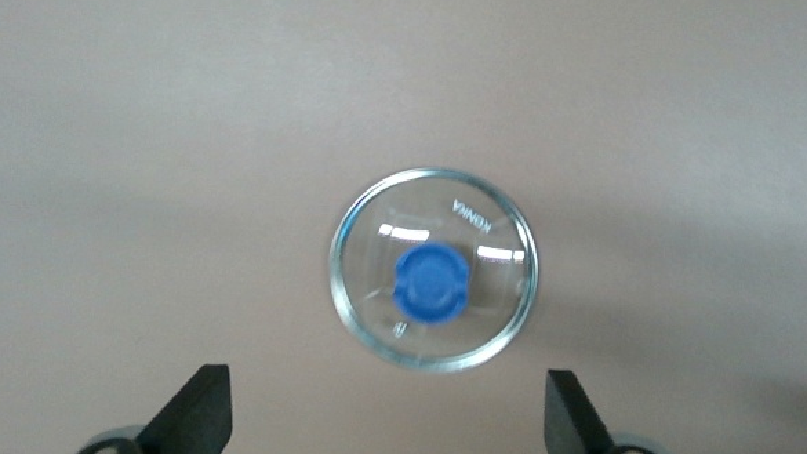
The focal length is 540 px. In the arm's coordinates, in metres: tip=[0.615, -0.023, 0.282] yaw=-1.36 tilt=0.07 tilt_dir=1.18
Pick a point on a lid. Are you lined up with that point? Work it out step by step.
Lid: pixel (433, 290)
Where the gripper would land: (427, 265)
Error right in the image ≈ 0.004 m
Error up in the image ≈ -0.019 m
Image right, in the arm's axes = (cos(yaw), sin(yaw)) = (cos(-1.36), sin(-1.36)) = (0.209, -0.978)
Image up, in the arm's axes = (-sin(yaw), cos(yaw)) = (0.978, 0.209)
Move = error right × image right + error up × image up = 0.004 × (0.209, -0.978) + (-0.019) × (0.978, 0.209) = (-0.018, -0.008) m
New position = tip + move = (0.615, -0.023) + (-0.018, -0.008) = (0.597, -0.031) m
Length of the move = √((-0.018)² + (-0.008)²) = 0.01970 m
Lined up (within 0.02 m)? 0.01970 < 0.02, so yes
